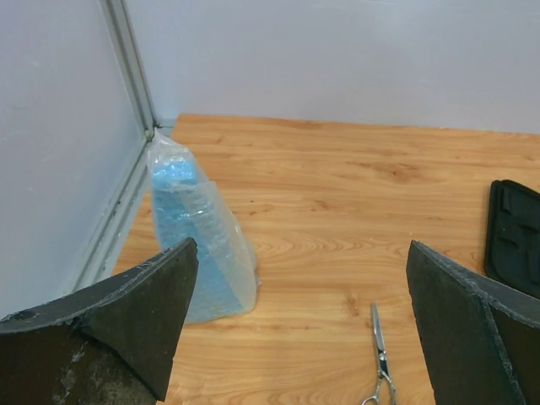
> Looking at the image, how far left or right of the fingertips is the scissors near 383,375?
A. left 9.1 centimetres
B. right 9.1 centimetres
B
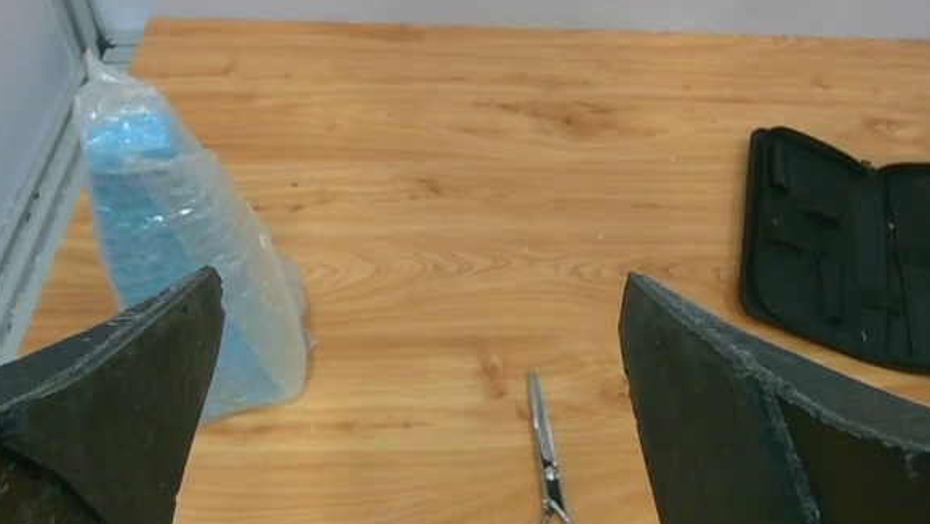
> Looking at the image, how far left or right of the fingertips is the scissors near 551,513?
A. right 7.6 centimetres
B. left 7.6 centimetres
A
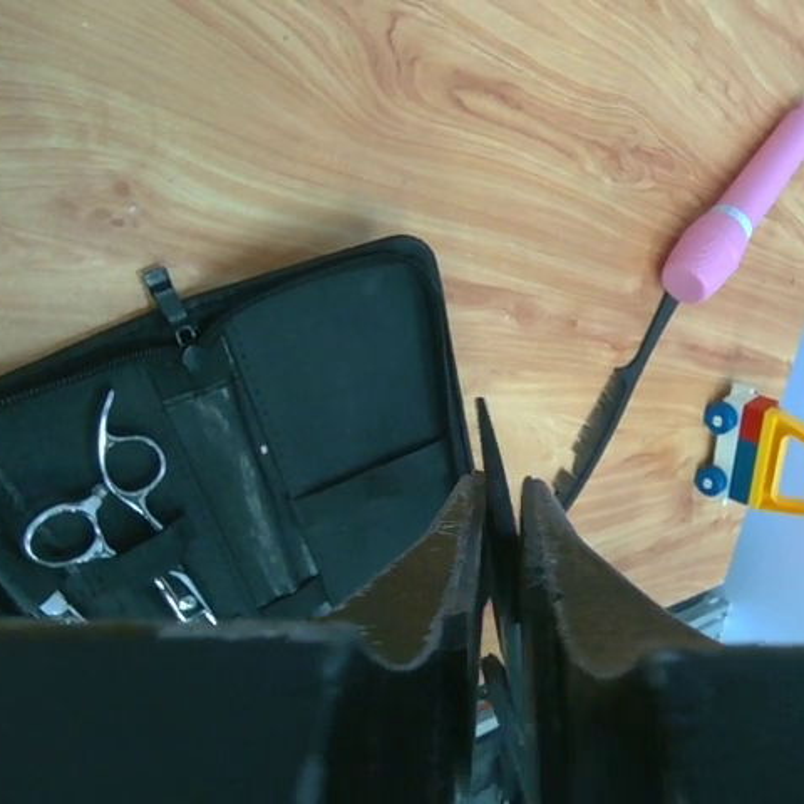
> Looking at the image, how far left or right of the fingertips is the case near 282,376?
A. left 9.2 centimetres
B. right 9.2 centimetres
A
